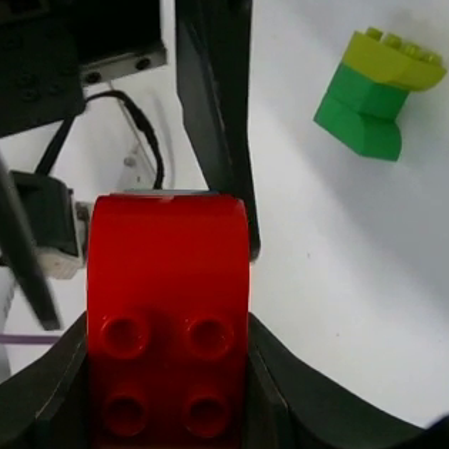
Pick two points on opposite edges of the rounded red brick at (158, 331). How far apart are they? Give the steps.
Real size ≈ 3.1 cm
Opposite edges: (87, 331), (247, 331)
Size in pixels = 247 - 87 = 160 px
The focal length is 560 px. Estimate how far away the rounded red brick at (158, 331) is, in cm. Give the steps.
Distance from the camera = focal length * real size / size in pixels = 560 * 3.1 / 160 = 10.8 cm
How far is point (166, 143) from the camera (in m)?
0.576
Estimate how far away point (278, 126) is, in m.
0.424
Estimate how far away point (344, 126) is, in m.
0.324
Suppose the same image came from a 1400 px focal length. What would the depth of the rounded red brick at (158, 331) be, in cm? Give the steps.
Distance from the camera = focal length * real size / size in pixels = 1400 * 3.1 / 160 = 27.1 cm
